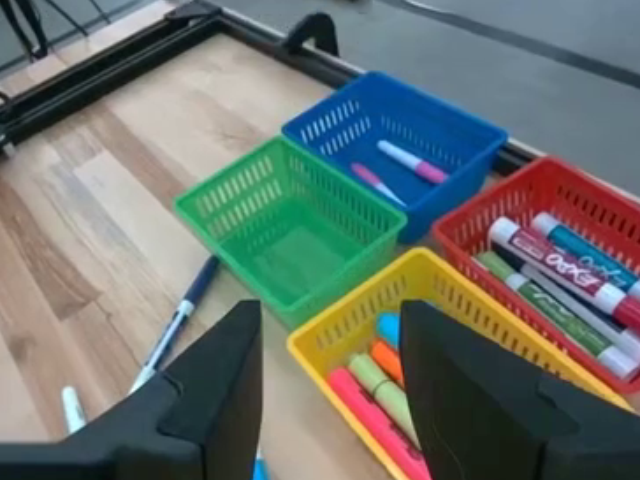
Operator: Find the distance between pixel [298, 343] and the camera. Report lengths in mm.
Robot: 347 millimeters.
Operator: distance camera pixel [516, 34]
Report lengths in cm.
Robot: 218.0 centimeters.
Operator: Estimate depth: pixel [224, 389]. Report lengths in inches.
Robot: 2.8 inches.
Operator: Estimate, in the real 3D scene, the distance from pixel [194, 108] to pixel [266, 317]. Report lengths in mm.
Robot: 308 millimeters.
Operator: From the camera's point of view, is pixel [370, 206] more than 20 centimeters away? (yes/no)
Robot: Yes.
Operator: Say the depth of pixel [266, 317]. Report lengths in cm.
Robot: 42.9 centimeters.
